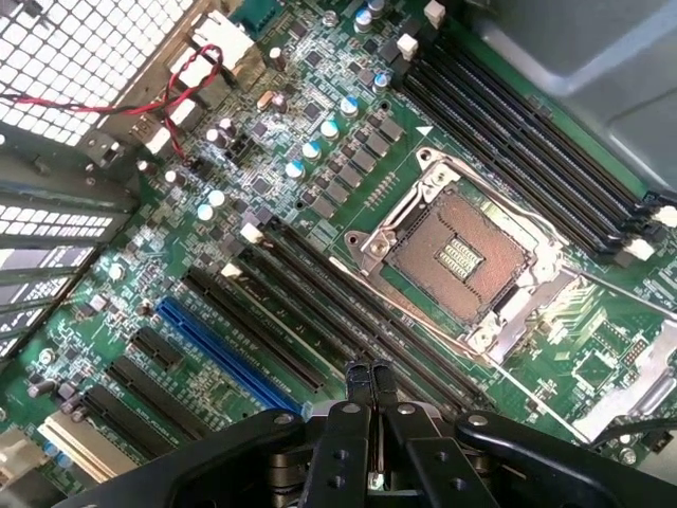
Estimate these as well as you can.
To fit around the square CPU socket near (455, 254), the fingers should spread 5.8 cm.
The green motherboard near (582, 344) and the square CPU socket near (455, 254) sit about 8.1 cm from each other.
